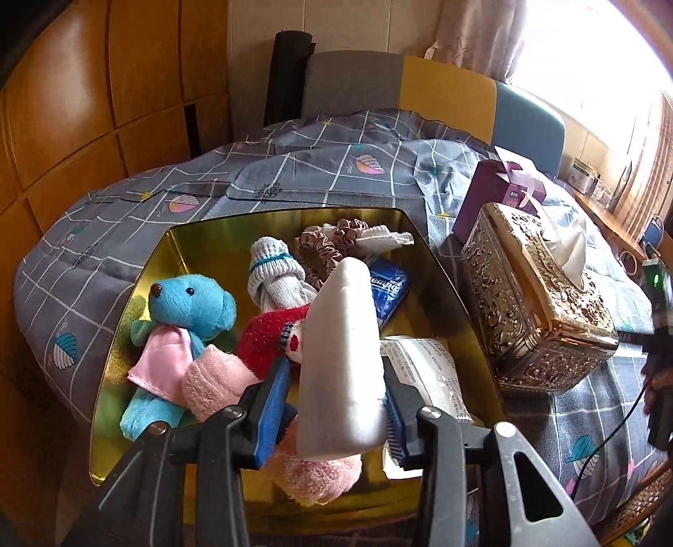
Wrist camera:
The z-distance from the camera to the gold tin @ (x=168, y=261) is 10.2 inches.
The offset in depth of the point at (x=139, y=153) relative to the white foam block @ (x=341, y=358) is 21.7 inches.
The distance from the camera to the blue teddy @ (x=189, y=303) comes out to 7.1 inches.
The z-distance from the camera to the red sock @ (x=269, y=341) is 6.4 inches.
Going straight from the grey sock roll @ (x=274, y=274) to the white packet @ (x=429, y=370) covers 5.8 inches.
Between the white packet @ (x=429, y=370) and the grey sock roll @ (x=274, y=274), the lens is nearest to the white packet.
The ornate metal tissue box @ (x=534, y=303) is at a depth of 5.3 inches.
